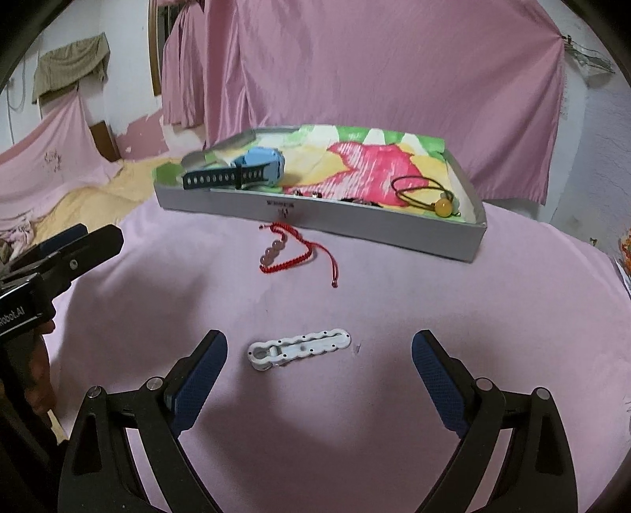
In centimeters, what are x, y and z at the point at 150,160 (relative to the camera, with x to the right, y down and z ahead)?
(-131.4, -83.5, 144.8)

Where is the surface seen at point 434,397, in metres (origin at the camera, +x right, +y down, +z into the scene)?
(0.047, 0.052, 0.079)

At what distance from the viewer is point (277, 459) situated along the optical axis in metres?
0.087

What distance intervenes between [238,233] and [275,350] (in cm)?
11.6

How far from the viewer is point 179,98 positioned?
1047 mm

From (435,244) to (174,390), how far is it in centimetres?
18.6

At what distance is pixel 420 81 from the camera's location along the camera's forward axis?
2.139 feet

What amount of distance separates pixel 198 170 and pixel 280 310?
139mm

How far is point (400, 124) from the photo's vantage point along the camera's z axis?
78.8cm

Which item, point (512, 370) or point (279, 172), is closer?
point (512, 370)

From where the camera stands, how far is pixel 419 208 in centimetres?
22.6

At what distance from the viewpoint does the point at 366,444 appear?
0.092 m

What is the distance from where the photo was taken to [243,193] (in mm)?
190

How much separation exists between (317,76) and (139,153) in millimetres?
1784

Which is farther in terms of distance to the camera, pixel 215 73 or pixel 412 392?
pixel 215 73

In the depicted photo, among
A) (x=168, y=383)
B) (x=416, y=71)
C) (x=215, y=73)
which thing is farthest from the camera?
(x=215, y=73)

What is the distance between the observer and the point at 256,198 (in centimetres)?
19.0
